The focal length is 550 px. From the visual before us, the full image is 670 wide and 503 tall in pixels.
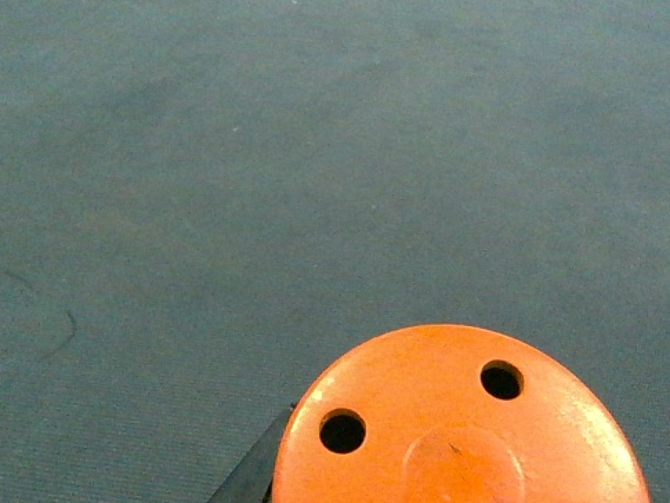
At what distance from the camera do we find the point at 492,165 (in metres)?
0.478

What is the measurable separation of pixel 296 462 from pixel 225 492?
0.011 meters

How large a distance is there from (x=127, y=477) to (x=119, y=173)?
288mm

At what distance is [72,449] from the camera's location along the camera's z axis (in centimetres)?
27.0

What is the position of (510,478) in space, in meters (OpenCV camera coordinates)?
(0.021, 0.027, 0.063)

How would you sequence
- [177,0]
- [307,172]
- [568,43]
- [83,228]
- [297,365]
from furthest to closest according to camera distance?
[177,0]
[568,43]
[307,172]
[83,228]
[297,365]

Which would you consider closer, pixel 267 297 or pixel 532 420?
pixel 532 420

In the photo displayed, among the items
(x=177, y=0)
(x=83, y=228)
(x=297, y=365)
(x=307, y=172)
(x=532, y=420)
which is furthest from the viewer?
(x=177, y=0)

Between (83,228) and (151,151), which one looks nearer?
(83,228)

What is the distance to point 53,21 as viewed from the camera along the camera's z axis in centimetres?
79.7

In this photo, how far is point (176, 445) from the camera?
27.0cm

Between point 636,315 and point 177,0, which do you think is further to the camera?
point 177,0

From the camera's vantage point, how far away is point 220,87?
612 millimetres

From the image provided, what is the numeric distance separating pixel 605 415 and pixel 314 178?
1.330ft

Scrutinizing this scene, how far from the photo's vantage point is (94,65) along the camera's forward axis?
666 mm

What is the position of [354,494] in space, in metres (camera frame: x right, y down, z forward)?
(0.002, 0.029, 0.064)

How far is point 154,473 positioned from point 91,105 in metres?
0.440

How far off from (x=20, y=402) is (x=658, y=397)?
13.48 inches

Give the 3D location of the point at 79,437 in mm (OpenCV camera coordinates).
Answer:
(-129, 94, 275)

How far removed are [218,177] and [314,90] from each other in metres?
0.193

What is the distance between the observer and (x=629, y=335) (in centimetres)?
31.9

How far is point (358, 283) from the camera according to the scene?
14.11 inches

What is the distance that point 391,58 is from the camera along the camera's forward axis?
0.673m
